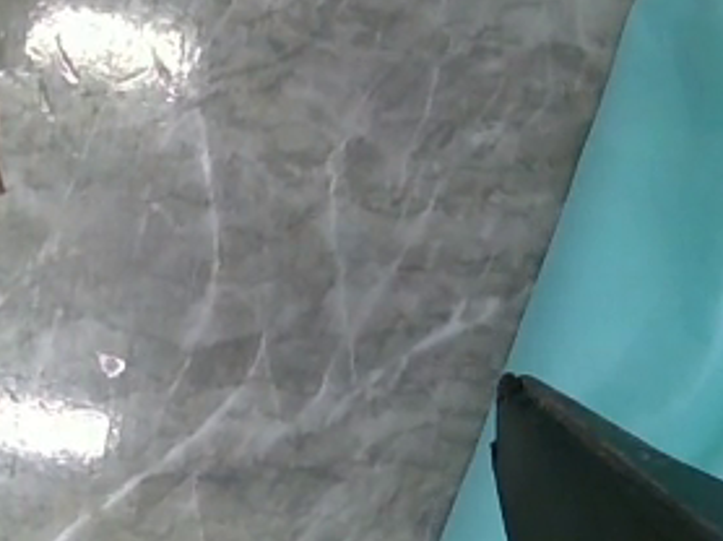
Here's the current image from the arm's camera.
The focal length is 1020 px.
(1) Give me the range from the camera to point [381, 526].
Solution: 29.6 centimetres.
(2) Point [381, 526] and point [612, 396]: distance?
Solution: 7.5 centimetres.
(3) Let me know the depth of point [599, 232].
Solution: 28.6 centimetres.
(4) Tell me how far it is between point [154, 303] and point [490, 50].
Solution: 11.2 centimetres.
(5) What's the camera depth reading for point [326, 316]?
Solution: 28.2 centimetres.
(6) Point [490, 50] is how far from the camera?
Solution: 27.3 centimetres.
(7) Estimate the camera's range to point [612, 396].
Solution: 29.4 centimetres.
